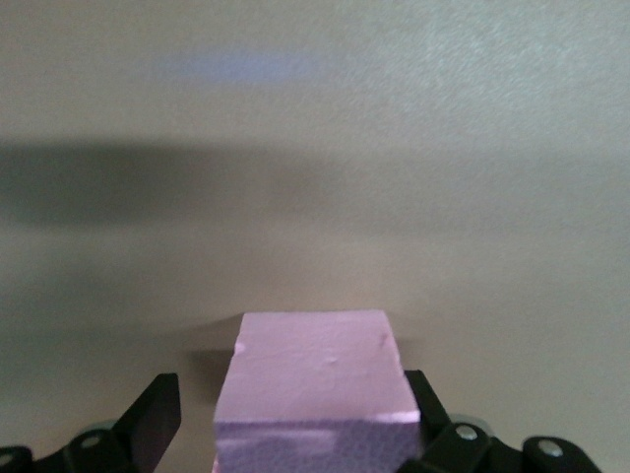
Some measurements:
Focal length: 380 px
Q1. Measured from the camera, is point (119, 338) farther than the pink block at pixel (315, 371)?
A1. Yes.

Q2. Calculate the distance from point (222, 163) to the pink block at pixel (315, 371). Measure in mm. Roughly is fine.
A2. 80

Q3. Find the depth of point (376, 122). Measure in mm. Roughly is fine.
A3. 137

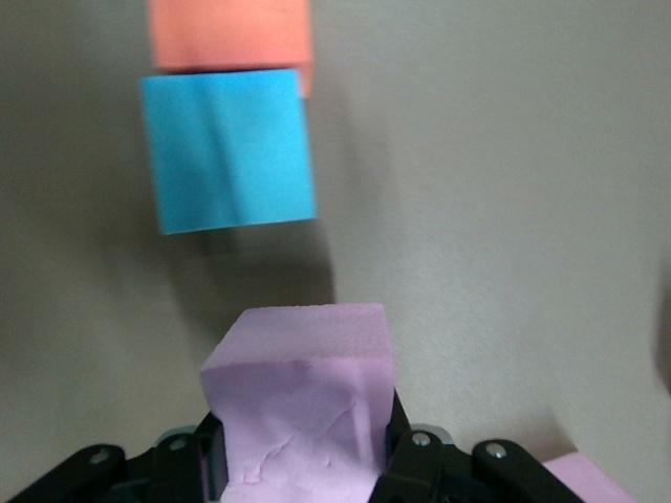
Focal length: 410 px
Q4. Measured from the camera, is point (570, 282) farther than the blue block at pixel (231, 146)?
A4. Yes.

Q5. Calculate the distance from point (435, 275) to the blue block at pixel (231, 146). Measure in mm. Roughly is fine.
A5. 131

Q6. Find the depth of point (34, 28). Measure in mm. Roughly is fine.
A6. 197

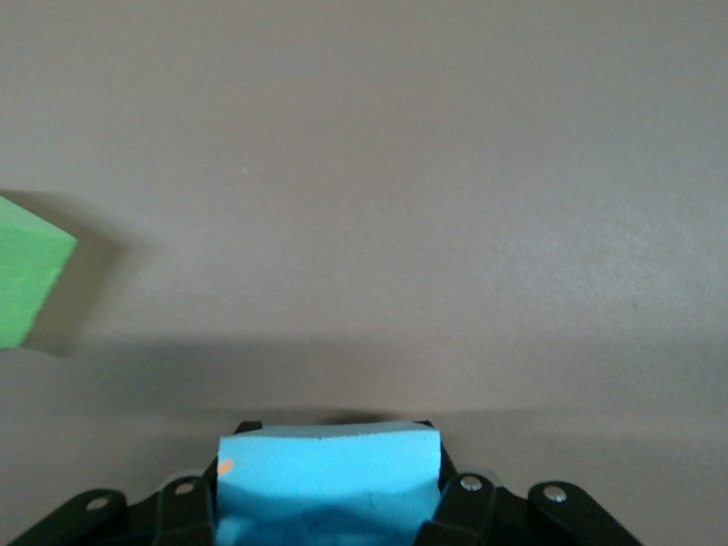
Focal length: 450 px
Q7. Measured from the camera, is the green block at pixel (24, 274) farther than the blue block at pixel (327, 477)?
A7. Yes.

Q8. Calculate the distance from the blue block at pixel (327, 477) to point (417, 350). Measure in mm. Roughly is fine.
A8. 92

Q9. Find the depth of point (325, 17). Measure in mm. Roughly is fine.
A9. 212

